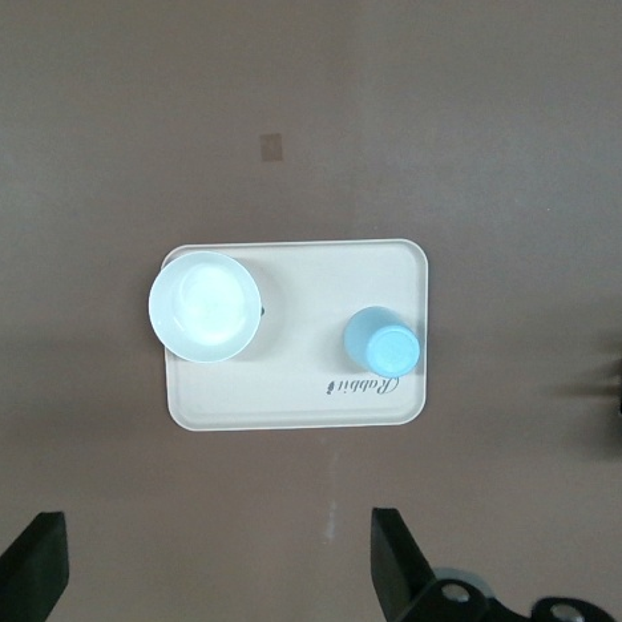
The in-plane displacement between the gripper axis and the light blue cup at x=380, y=344 amounts to 14 cm right and 1 cm up.
The lateral correction needed for the white bowl at x=204, y=295 is to the left.
The forward distance from the fingertips along the approach axis to the light blue cup at x=380, y=344 is 36 cm.
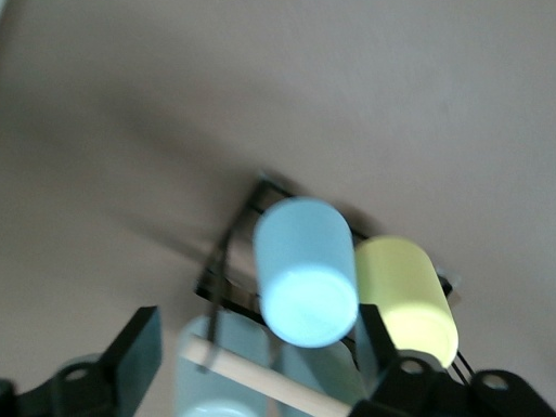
The in-plane displacement between the gripper axis and the light blue cup at x=302, y=240 amounts to 2 cm right and 0 cm up.
The lateral correction needed for the yellow cup at x=397, y=276 is to the right.
The forward distance from the fingertips along the approach axis to the light blue cup at x=302, y=240 is 10 cm.
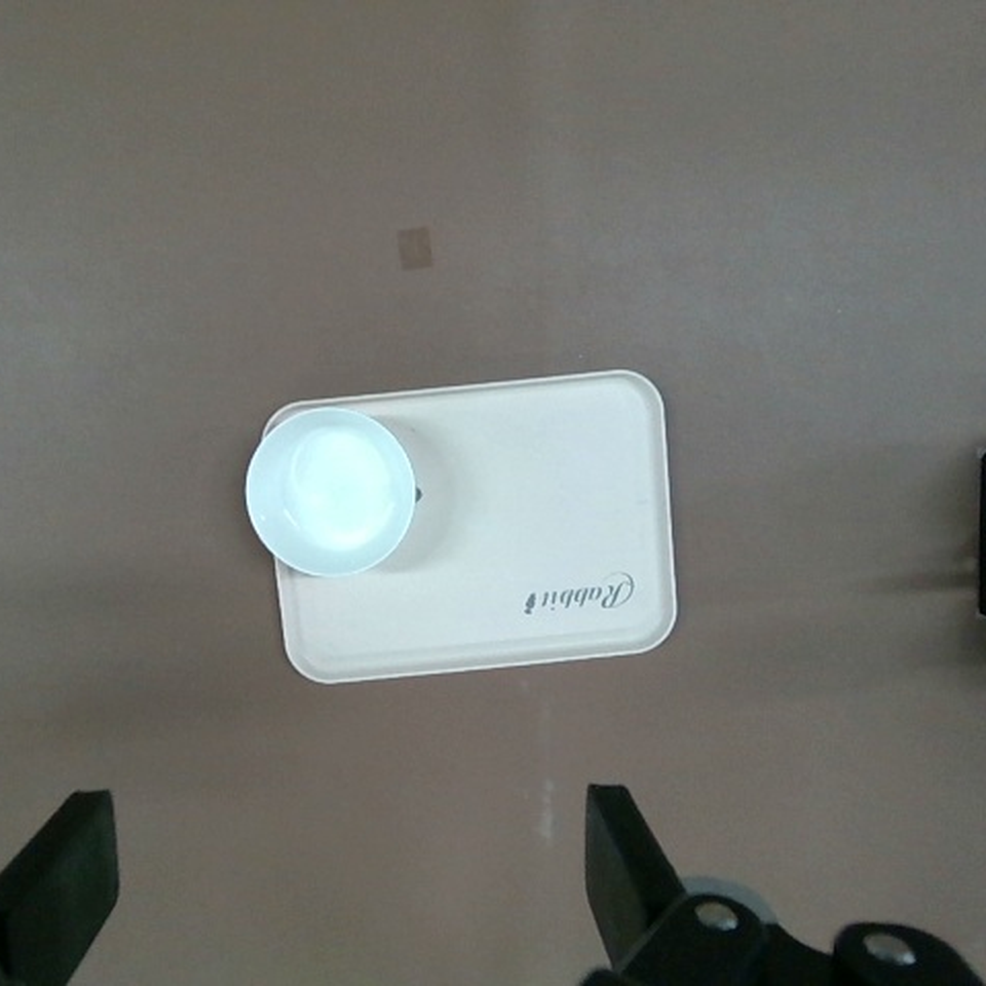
The in-plane displacement between the gripper axis and the white bowl at x=331, y=483 amounts to 5 cm left and 4 cm up.
The forward distance from the fingertips along the approach axis to the white bowl at x=331, y=483 is 44 cm.
